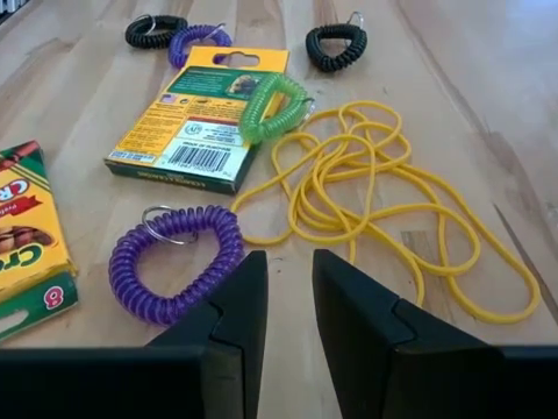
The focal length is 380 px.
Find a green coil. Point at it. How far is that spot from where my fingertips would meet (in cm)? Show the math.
Where the fingertips would meet: at (298, 272), depth ≈ 10.9 cm
Green coil: at (257, 129), depth ≈ 19.1 cm
Ahead = object depth - fingertip depth = 19.1 - 10.9 = 8.2 cm
Right of the fingertips ≈ -1.3 cm
Down from the fingertips ≈ -5.8 cm
Total distance = √(ahead² + right² + down²) = √(8.2² + (-1.3)² + (-5.8)²) = 10.1 cm
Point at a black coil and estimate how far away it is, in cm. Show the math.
Position in the image: (145, 41)
Edge pixels: (126, 32), (177, 32)
Apparent size = 177 - 126 = 51 px
True size ≈ 4.2 cm
Distance from the camera = focal length · true size / apparent size = 380 · 4.2 / 51 = 31.3 cm
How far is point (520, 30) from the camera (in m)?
0.273
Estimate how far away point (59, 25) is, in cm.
35.0
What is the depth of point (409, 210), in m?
0.167
